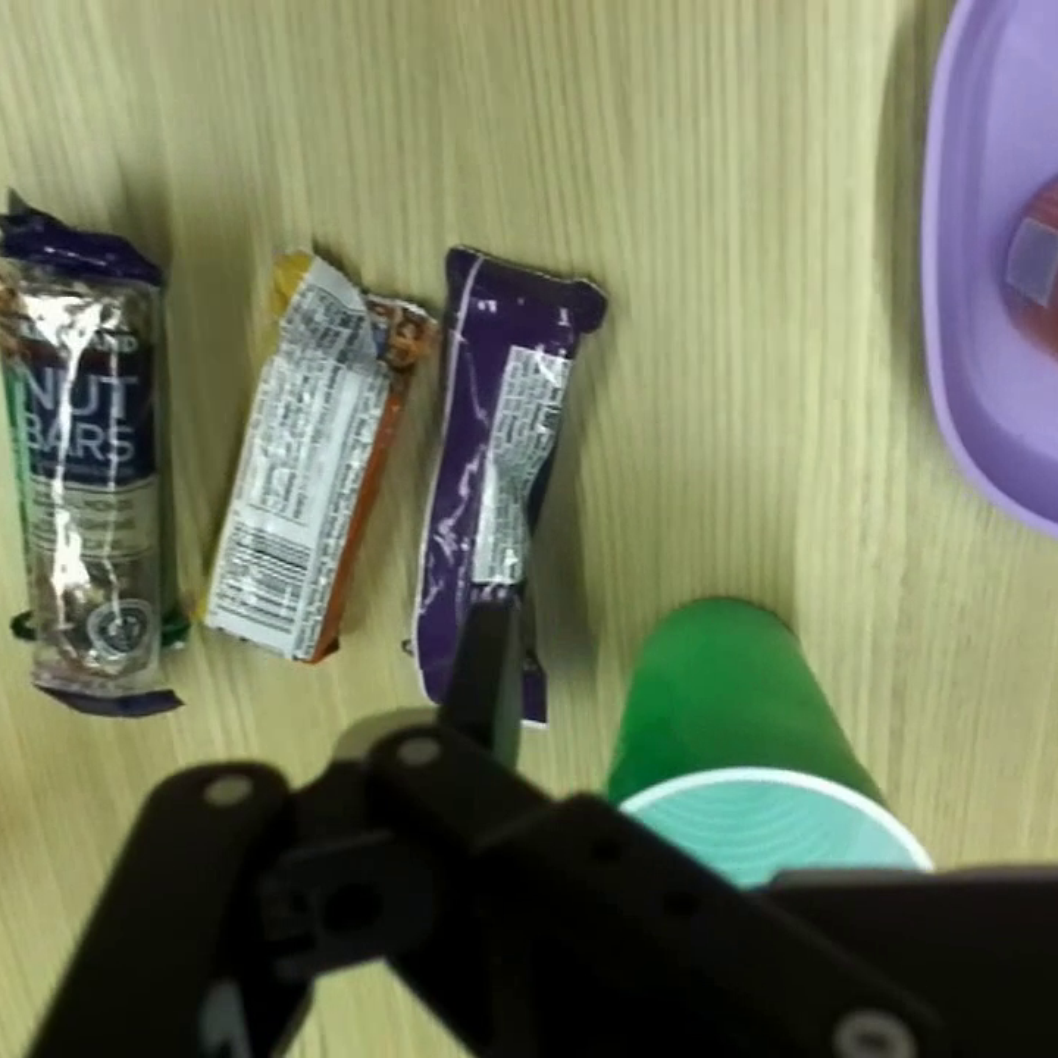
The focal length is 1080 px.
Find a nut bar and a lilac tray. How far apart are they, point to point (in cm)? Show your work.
Nut bar: at (91, 469), depth ≈ 30.7 cm
Lilac tray: at (1052, 506), depth ≈ 31.8 cm
Offset in the image plane ≈ 27.8 cm
Depth offset = 31.8 − 30.7 = 1.1 cm
Distance = √(offset in the image plane² + depth offset²) = √(27.8² + 1.1²) = 27.8 cm
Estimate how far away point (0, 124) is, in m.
0.305
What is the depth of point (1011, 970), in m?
0.086
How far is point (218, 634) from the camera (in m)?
0.366
